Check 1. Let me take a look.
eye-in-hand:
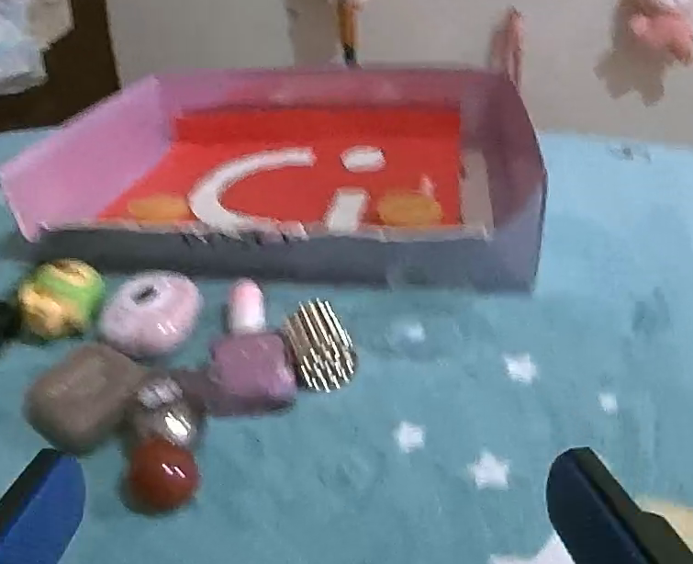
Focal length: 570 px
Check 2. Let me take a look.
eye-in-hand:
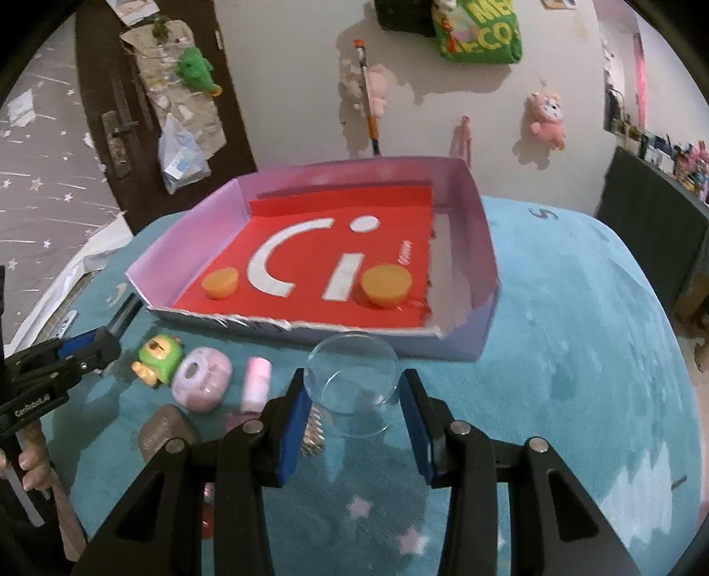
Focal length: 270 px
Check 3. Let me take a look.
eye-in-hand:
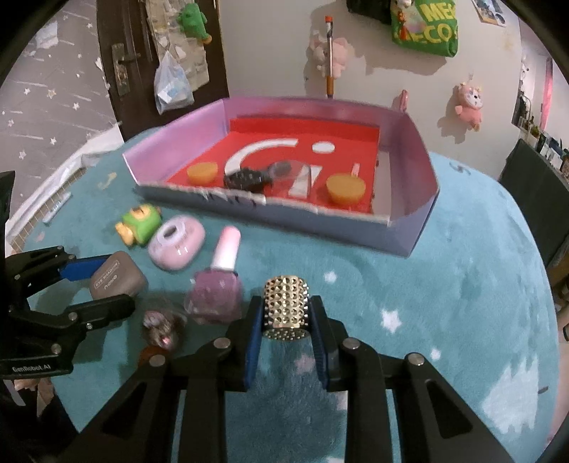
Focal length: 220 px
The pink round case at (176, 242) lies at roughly 155mm from the camera.
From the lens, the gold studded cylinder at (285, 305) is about 104mm away.
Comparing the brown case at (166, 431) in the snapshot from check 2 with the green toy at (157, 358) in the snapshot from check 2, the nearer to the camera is the brown case.
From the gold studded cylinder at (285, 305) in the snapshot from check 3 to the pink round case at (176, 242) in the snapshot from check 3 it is 103mm.
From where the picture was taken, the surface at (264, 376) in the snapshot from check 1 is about 219mm away.
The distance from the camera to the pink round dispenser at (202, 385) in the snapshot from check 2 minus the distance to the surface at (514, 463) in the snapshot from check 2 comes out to 94mm.
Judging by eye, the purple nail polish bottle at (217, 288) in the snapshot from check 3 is 131mm from the camera.
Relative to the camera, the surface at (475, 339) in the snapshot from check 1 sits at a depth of 257mm.
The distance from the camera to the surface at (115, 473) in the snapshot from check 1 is 198mm.
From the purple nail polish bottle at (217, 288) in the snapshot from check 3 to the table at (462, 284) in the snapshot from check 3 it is 190mm.
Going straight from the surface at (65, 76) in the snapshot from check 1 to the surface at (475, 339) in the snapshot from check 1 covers 1331mm.
